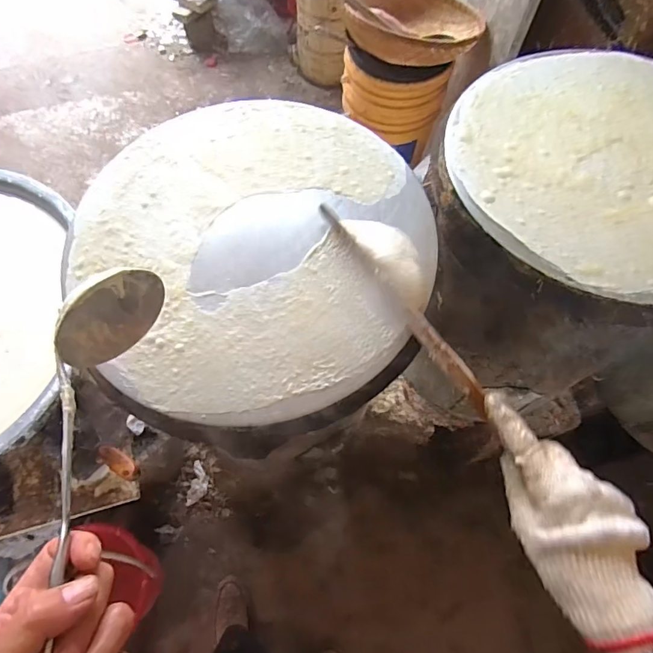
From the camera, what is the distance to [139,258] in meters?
0.47

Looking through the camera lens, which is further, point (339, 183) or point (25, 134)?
point (25, 134)

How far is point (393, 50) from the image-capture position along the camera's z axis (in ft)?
3.62

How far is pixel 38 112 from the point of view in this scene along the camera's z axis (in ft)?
5.66

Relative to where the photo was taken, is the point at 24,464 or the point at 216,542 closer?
the point at 24,464

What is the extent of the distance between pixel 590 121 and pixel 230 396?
1.739ft

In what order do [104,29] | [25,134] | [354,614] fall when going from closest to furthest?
[354,614], [25,134], [104,29]

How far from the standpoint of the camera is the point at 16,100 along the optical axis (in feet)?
5.75

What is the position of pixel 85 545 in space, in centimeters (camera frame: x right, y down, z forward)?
(-13.2, 12.0, 23.4)

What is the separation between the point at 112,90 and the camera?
5.797ft

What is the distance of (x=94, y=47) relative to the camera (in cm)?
186.0

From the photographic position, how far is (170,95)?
1757 millimetres

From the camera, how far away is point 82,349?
350mm

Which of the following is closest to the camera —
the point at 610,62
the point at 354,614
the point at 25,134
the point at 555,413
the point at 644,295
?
the point at 644,295

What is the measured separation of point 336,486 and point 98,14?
2148 mm

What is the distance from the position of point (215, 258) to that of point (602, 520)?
1.309ft

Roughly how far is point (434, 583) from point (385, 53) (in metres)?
1.24

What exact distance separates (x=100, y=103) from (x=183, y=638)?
1843 mm

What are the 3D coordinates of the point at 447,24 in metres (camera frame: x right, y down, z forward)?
(0.312, -0.788, 1.252)

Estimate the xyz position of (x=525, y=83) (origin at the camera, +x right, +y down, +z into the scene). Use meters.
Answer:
(0.248, -0.303, 0.601)

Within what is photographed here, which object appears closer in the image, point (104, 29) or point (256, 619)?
point (256, 619)

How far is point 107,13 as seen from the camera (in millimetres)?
1937

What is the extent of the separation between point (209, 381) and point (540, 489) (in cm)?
29.2
